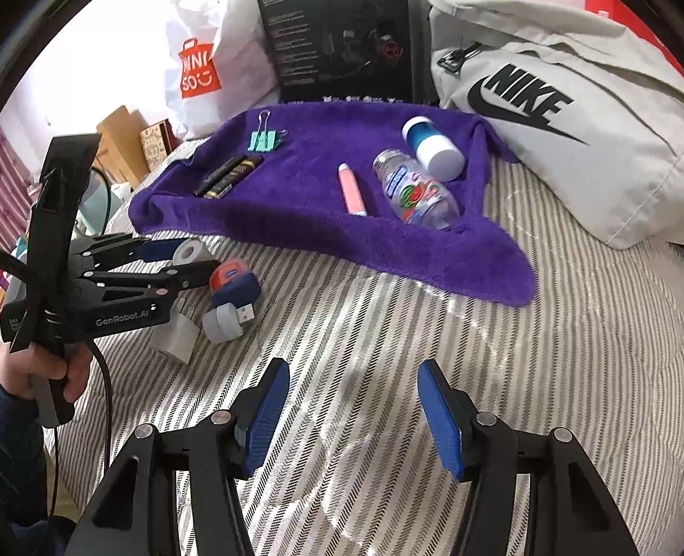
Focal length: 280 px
Input: Which object has the greater depth, the surface at (x=400, y=299) or the surface at (x=537, y=449)?
Output: surface at (x=400, y=299)
Input: what is distance between the surface at (x=125, y=304) and the surface at (x=231, y=446)
In cm, please. Leave out the unit.
Output: 11.4
Input: Which one is deeper in the image, the surface at (x=231, y=446) or the surface at (x=251, y=284)?
Output: surface at (x=251, y=284)
Input: From the surface at (x=246, y=409), how far is the surface at (x=384, y=356) in cm? Leave out the unit.
Output: 9.0
Input: Which of the surface at (x=125, y=304) and the surface at (x=246, y=409) is the camera farther from?
Output: surface at (x=125, y=304)
Input: Calculate the distance from the surface at (x=537, y=449) to the surface at (x=400, y=299). In cm, please. Leave out the unit.
Output: 12.1
